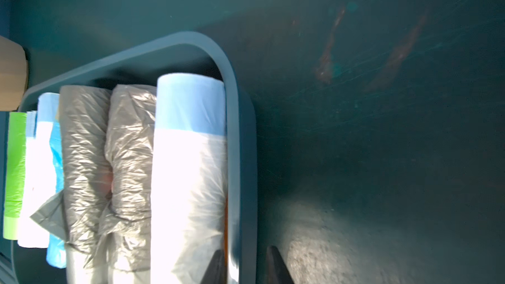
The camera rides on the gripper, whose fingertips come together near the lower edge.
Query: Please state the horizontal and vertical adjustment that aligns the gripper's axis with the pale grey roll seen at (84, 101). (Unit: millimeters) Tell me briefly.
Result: Shift 125 millimeters left and 59 millimeters up.
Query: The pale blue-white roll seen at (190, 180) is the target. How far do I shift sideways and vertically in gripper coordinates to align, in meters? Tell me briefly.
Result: Shift 0.032 meters left and 0.029 meters up.
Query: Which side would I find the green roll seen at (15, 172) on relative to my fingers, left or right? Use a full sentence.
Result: With the gripper as reference, the green roll seen at (15, 172) sits to the left.
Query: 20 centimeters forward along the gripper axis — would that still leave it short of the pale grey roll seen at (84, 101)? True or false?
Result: False
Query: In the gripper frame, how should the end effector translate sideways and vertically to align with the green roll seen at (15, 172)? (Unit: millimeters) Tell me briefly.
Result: You'd move 282 millimeters left and 32 millimeters down.
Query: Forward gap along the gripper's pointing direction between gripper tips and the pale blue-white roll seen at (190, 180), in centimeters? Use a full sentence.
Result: The remaining forward travel before the fingers are even with the pale blue-white roll seen at (190, 180) is 2.9 centimeters.
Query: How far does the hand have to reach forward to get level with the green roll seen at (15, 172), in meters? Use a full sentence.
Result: To be level with the green roll seen at (15, 172), the gripper must still advance 0.137 meters.
